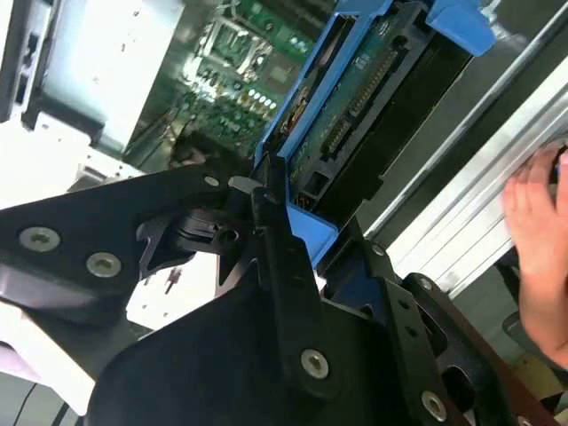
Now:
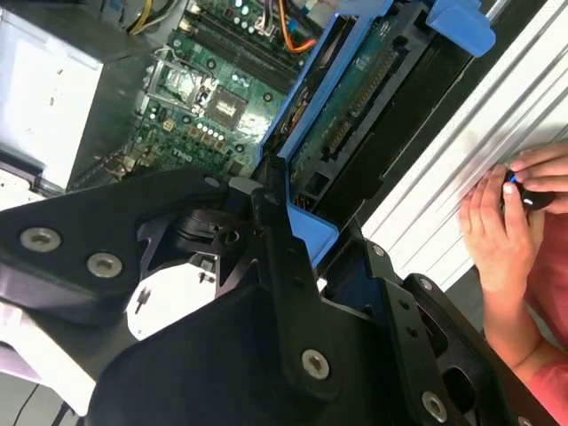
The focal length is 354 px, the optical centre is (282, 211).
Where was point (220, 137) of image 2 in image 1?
[272, 105]
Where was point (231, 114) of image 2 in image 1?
[284, 80]
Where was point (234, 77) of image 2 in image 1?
[293, 41]
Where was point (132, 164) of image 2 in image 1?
[179, 131]
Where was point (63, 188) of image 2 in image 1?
[124, 146]
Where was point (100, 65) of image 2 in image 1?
[181, 7]
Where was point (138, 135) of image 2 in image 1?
[184, 101]
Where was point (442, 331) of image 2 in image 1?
on the gripper
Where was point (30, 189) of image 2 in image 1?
[90, 145]
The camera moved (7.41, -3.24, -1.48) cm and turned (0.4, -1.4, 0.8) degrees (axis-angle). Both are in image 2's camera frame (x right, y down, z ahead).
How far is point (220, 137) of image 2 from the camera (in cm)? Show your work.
Same point in image 1: (272, 105)
Lens distortion: small
With the camera's turn undone = (272, 105) rotated by (-0.4, 1.4, -0.8) degrees = (279, 108)
Parallax in x = 279 − 220 = 59 px
Pixels from centre = 279 − 282 = -3 px
Depth = (focal length × move right − pixels from centre × move ahead) / parallax = (354 × 7.41 − (-3) × (-1.48)) / 59 = (2623.14 − 4.44) / 59 = 2618.7 / 59 = 44.4 cm
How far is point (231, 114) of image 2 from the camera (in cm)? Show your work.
Same point in image 1: (284, 80)
Lens distortion: small
With the camera's turn undone = (284, 80) rotated by (-0.4, 1.4, -0.8) degrees = (291, 83)
Parallax in x = 291 − 231 = 60 px
Pixels from centre = 291 − 282 = 9 px
Depth = (focal length × move right − pixels from centre × move ahead) / parallax = (354 × 7.41 − 9 × (-1.48)) / 60 = (2623.14 − (-13.32)) / 60 = 2636.46 / 60 = 43.9 cm
